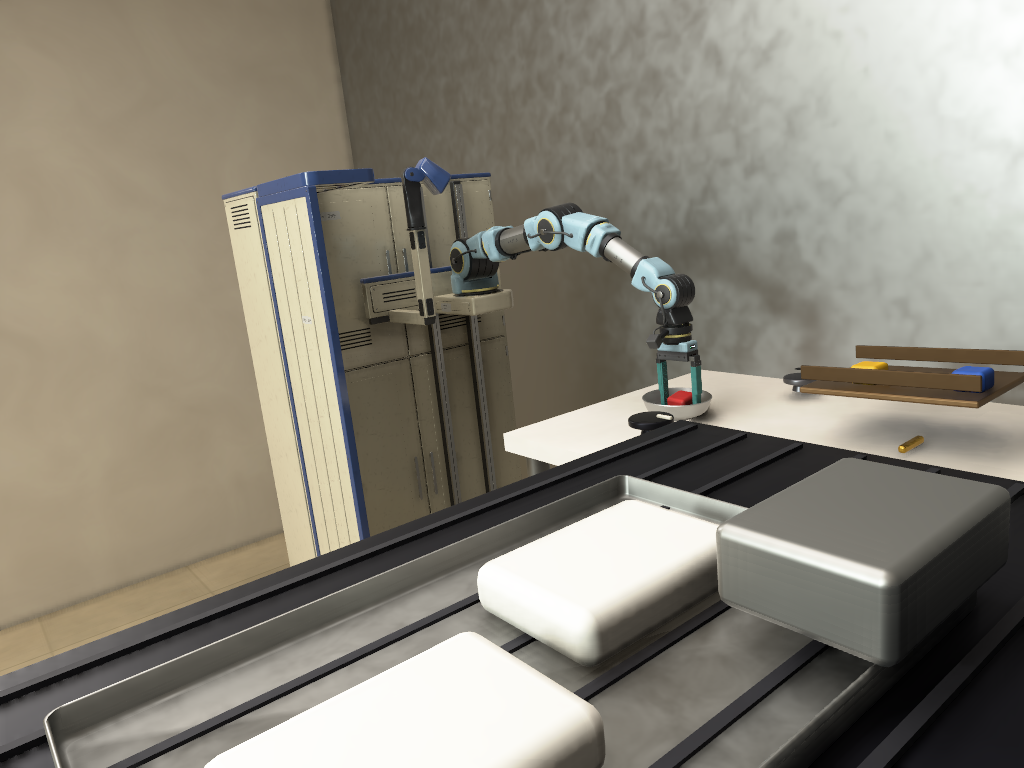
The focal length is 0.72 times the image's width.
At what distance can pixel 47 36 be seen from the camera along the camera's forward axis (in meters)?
2.71

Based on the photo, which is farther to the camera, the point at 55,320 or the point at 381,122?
the point at 381,122

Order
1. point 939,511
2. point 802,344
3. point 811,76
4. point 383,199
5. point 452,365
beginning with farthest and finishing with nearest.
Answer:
point 452,365
point 383,199
point 802,344
point 811,76
point 939,511

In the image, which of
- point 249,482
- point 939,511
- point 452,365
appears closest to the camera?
point 939,511

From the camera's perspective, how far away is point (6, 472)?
109.38 inches

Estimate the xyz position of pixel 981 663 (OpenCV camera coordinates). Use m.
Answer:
(0.378, 0.225, 0.601)

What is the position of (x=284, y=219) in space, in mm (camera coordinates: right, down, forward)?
(-541, -392, 1777)

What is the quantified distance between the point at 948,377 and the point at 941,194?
0.59 metres

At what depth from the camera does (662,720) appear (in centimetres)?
57.8

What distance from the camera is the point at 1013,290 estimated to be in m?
1.50

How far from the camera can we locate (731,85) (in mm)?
1892

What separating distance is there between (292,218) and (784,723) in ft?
5.01

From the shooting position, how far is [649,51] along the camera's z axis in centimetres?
206.4

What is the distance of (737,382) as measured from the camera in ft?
6.20

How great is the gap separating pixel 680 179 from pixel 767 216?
0.964 ft

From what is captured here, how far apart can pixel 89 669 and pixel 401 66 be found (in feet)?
9.06

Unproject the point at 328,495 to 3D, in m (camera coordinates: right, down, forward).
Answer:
(-0.478, 0.291, 1.945)

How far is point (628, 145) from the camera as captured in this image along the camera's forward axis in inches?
86.34

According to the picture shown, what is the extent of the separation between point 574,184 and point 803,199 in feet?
2.63

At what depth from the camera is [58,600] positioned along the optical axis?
2.93 m

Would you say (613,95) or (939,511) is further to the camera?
(613,95)

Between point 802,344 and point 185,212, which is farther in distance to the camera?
point 185,212

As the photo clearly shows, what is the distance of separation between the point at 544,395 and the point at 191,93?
189.6cm
